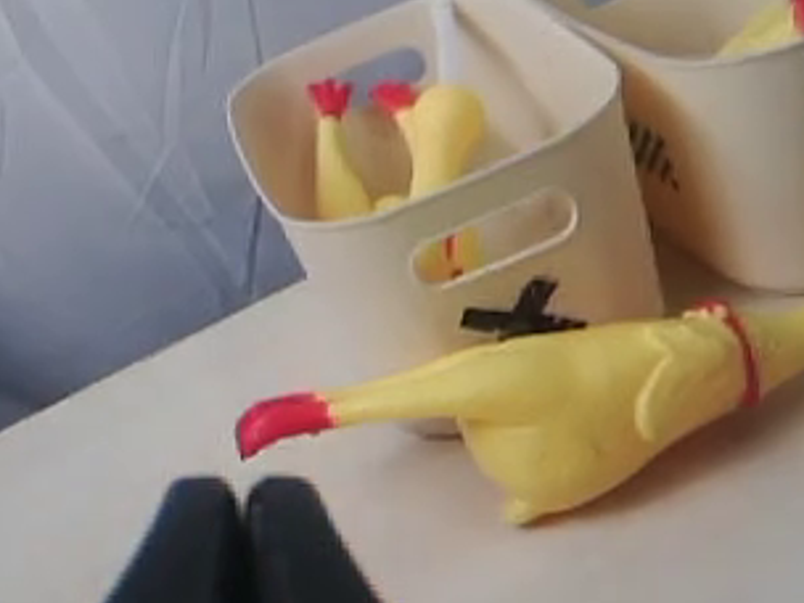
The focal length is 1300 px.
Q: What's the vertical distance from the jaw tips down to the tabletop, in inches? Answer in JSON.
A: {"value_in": 13}
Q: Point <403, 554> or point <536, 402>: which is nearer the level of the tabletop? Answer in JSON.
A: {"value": "point <403, 554>"}
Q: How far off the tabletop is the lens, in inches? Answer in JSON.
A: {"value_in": 16}
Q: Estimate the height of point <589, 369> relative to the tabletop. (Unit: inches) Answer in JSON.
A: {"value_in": 3}
